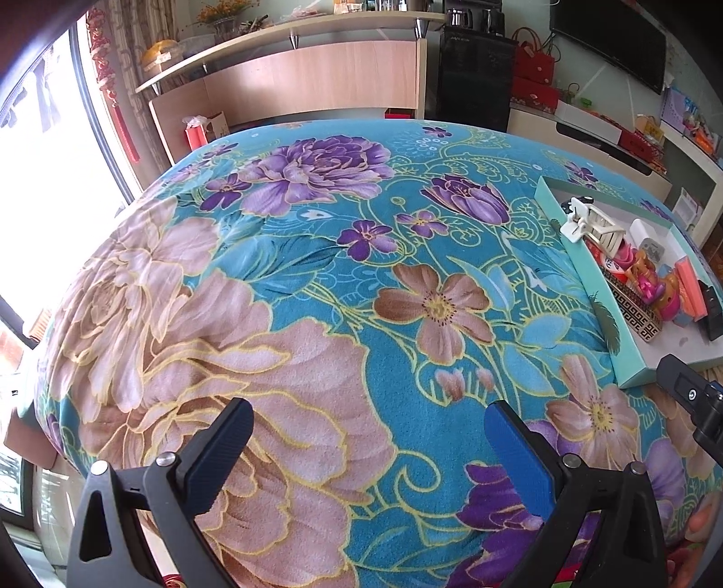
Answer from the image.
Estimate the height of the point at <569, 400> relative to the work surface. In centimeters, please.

~0.0 centimetres

